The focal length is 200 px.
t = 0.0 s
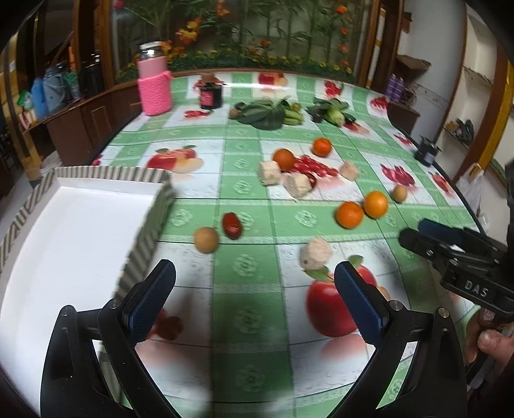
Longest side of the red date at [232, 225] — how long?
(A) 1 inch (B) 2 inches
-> A
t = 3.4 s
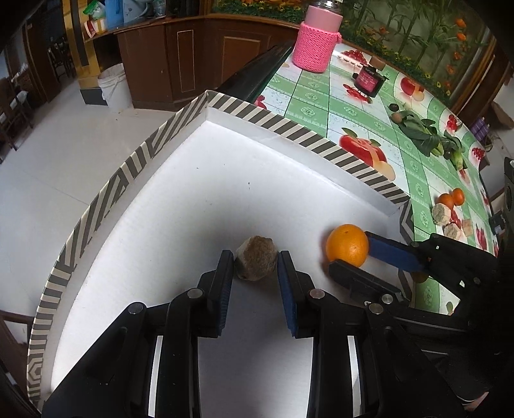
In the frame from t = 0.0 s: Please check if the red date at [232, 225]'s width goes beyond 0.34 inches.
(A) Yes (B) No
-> A
